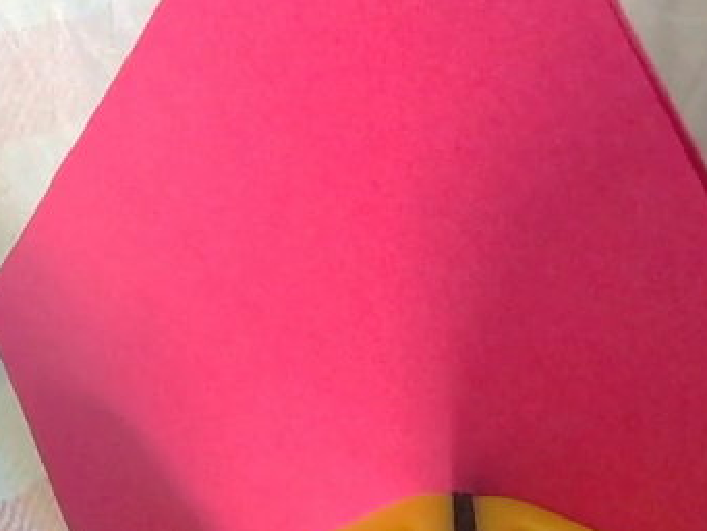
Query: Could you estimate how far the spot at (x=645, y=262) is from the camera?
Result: 62 mm
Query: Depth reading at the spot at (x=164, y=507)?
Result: 180 mm
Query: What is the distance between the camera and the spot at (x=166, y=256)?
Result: 129 mm
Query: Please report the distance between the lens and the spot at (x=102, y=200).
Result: 138 mm
